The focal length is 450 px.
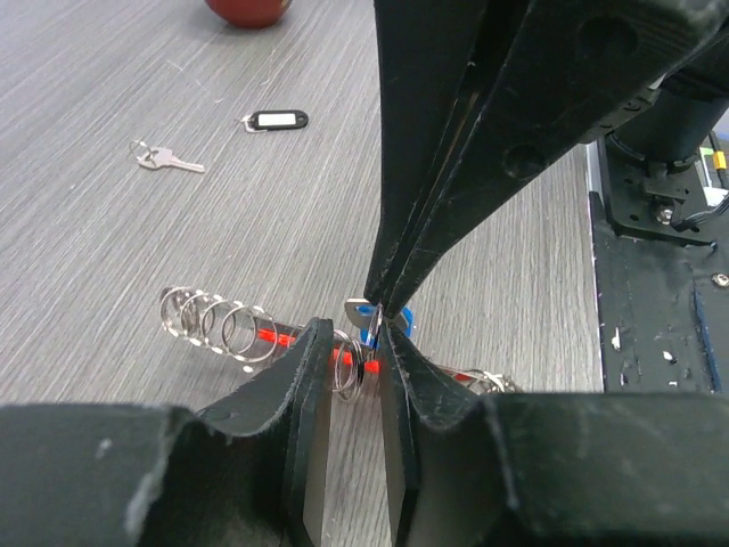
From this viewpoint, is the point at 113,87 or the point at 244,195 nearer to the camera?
the point at 244,195

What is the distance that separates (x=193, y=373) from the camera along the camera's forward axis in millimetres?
237

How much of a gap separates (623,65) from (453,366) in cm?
19.8

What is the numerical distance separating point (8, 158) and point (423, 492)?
1.346 feet

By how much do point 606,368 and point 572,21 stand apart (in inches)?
9.05

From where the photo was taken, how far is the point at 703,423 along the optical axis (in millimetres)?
34

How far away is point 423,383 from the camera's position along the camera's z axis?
3.59 inches

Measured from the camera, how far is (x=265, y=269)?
0.918 ft

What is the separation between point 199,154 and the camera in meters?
0.346

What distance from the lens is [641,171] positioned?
337mm

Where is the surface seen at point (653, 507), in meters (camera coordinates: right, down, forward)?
(0.019, 0.016, 0.030)

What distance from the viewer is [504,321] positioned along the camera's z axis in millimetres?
263

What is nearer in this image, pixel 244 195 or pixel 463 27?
pixel 463 27

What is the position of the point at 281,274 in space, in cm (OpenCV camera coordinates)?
(-5.2, -0.1, 27.8)

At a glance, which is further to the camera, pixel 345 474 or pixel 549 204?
pixel 549 204

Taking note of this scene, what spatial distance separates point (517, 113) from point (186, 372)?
214 mm

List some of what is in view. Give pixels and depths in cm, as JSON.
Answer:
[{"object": "blue-headed key", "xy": [362, 310], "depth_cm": 16.1}, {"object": "black tag", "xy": [277, 119], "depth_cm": 37.0}, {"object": "bare silver key", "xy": [171, 160], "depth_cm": 34.0}]

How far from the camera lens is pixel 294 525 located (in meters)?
0.072
